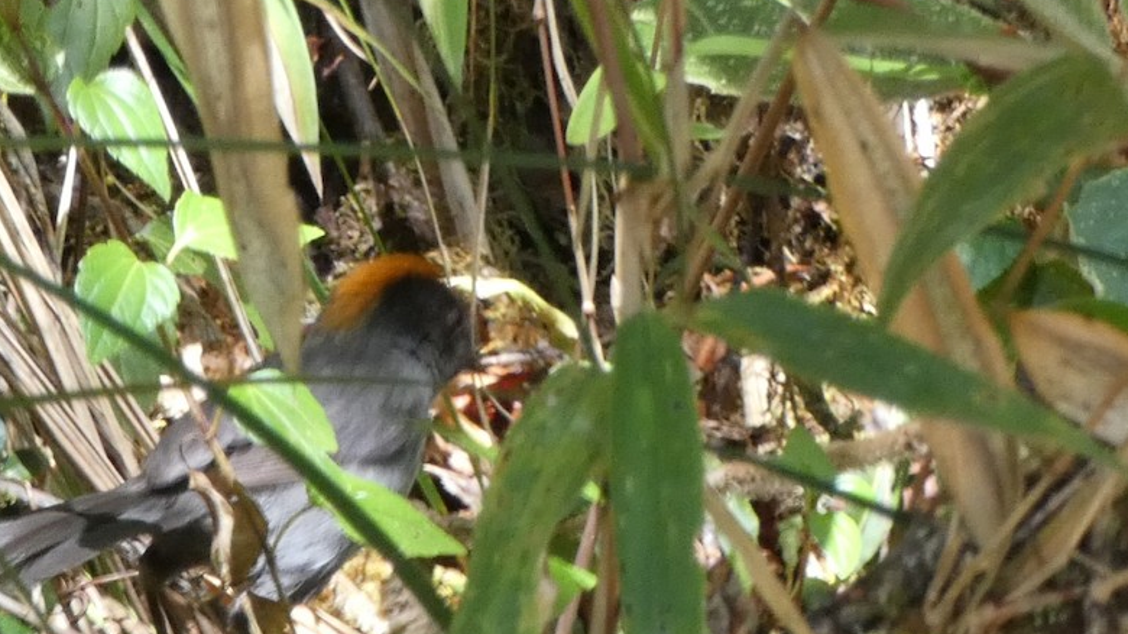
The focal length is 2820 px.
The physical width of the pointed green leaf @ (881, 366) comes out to 18mm.
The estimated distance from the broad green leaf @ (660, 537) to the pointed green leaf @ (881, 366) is 71mm.
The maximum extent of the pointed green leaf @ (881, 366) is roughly 112mm.
